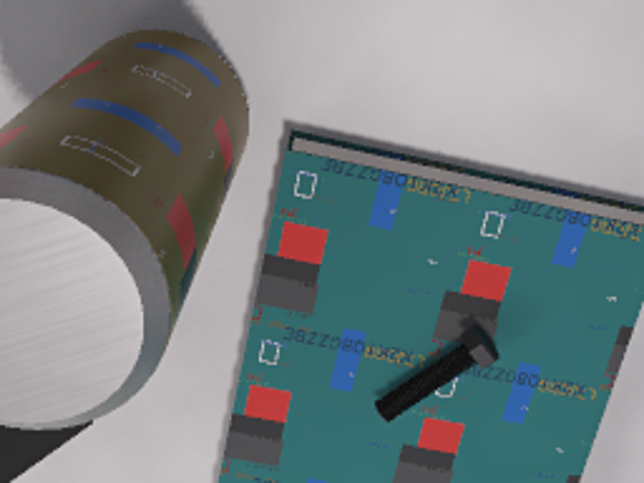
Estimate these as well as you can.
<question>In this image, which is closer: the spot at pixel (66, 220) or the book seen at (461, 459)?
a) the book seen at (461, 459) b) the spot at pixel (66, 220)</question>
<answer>b) the spot at pixel (66, 220)</answer>
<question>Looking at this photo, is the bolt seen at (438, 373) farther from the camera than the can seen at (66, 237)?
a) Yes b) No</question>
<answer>a) Yes</answer>
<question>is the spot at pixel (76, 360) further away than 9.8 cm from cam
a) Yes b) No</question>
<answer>a) Yes</answer>
